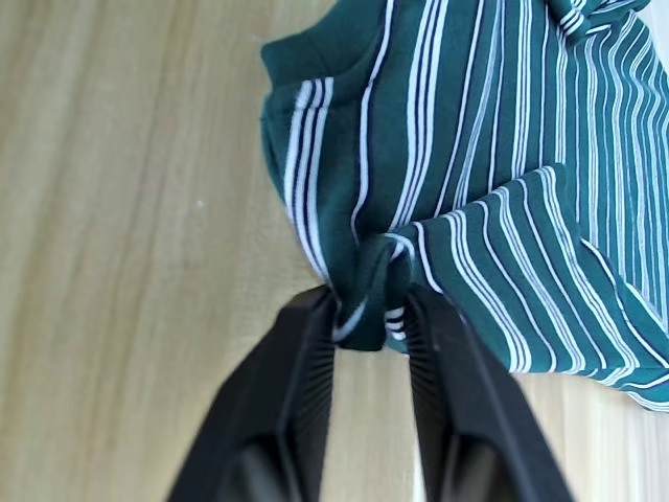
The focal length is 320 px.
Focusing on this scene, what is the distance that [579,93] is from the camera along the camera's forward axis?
211 millimetres

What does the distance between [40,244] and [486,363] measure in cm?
11.7

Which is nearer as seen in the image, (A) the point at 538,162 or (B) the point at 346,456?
(B) the point at 346,456

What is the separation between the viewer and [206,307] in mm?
101

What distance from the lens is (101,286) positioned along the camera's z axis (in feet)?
0.30

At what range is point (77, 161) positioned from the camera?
91 millimetres

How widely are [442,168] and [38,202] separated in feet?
0.47

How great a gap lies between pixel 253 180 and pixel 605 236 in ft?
0.74

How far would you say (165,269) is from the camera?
97 millimetres

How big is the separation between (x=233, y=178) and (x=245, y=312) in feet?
0.15

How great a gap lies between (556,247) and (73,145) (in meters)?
0.21

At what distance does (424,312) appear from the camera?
0.246 feet

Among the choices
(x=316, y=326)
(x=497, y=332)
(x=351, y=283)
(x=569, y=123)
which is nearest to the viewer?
(x=316, y=326)

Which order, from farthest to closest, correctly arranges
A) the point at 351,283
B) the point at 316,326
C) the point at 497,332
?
1. the point at 497,332
2. the point at 351,283
3. the point at 316,326

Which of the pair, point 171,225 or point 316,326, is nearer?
point 316,326

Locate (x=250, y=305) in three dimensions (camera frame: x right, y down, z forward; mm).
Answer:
(-30, 12, 105)

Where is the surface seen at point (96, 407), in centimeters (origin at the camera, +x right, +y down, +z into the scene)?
(-6.7, 3.8, 8.8)

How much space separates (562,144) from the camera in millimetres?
194

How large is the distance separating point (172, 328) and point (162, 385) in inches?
0.65

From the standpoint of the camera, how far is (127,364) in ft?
0.30

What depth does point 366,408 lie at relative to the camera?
0.12 m

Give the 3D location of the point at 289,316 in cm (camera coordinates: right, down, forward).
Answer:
(-1.2, 1.1, 7.3)
